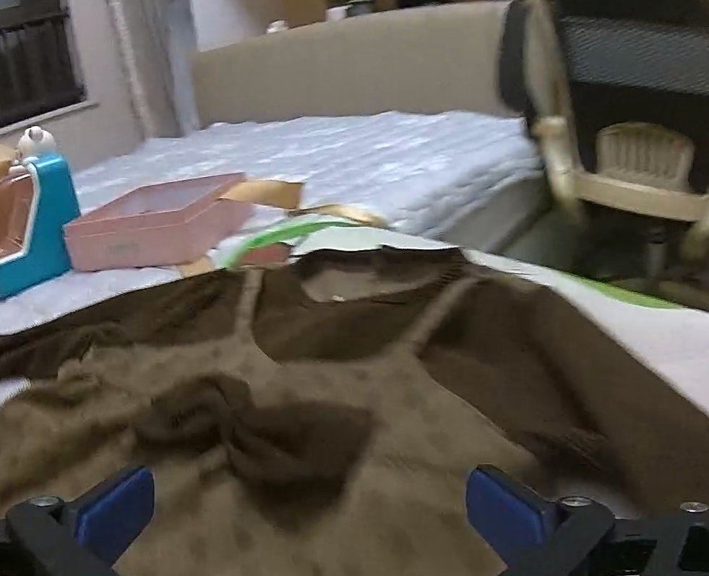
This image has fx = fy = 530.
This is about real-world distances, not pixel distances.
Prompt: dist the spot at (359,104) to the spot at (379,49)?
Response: I get 7.8 inches.

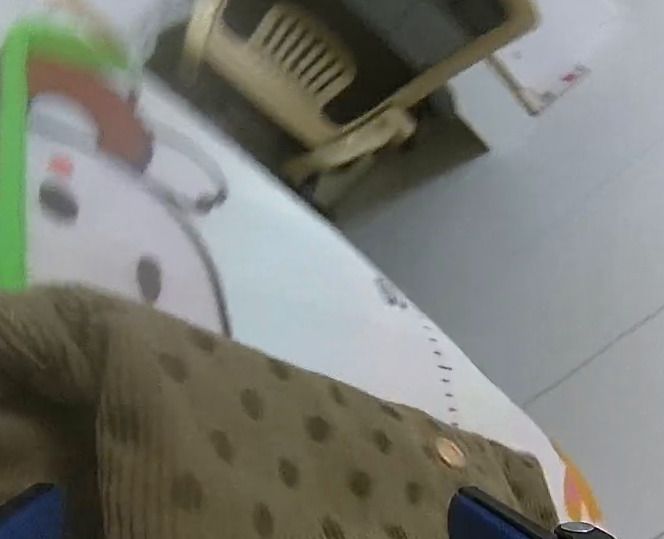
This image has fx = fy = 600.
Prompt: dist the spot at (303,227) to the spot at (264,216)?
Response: I get 1.5 inches.

